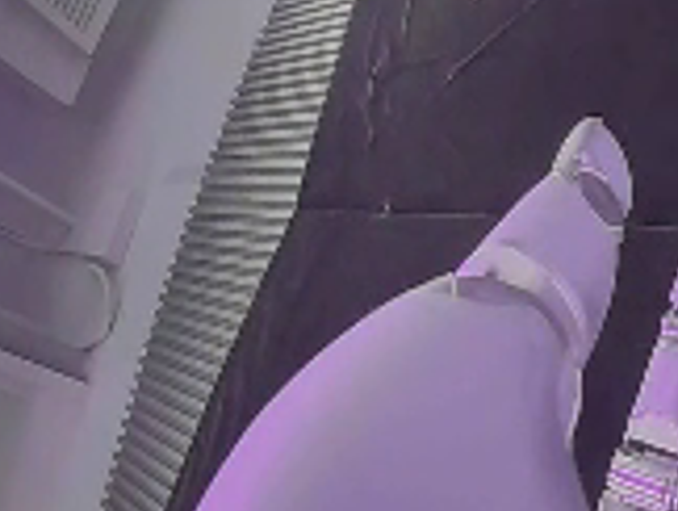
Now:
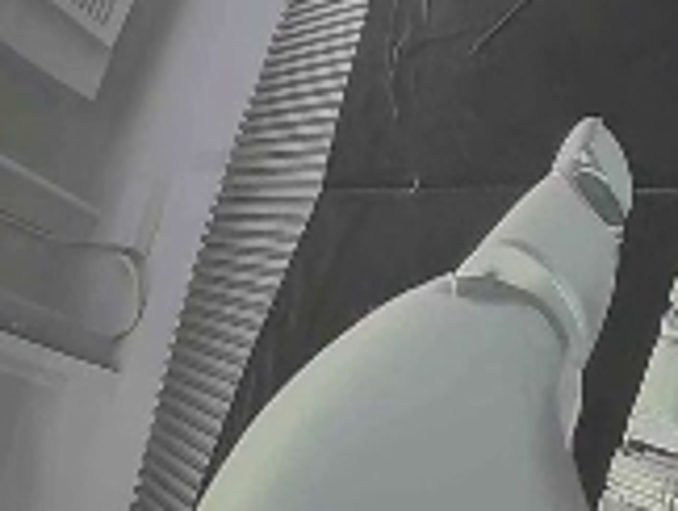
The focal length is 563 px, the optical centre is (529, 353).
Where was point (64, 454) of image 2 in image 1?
[33, 464]
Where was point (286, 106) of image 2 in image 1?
[263, 123]
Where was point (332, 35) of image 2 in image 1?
[311, 54]
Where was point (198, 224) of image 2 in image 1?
[172, 238]
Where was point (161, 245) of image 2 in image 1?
[134, 256]
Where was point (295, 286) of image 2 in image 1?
[266, 306]
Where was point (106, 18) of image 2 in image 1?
[86, 26]
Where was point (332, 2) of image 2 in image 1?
[312, 20]
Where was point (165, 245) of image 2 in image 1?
[138, 256]
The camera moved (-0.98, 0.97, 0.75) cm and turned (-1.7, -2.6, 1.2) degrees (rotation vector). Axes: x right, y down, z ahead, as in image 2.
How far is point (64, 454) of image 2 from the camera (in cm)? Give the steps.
Same point in image 1: (33, 464)
Lens distortion: too large to triangulate
Depth by eye ≈ 139.7 cm
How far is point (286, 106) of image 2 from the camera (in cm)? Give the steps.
Same point in image 1: (263, 123)
Lens distortion: too large to triangulate
Depth by eye ≈ 132.6 cm
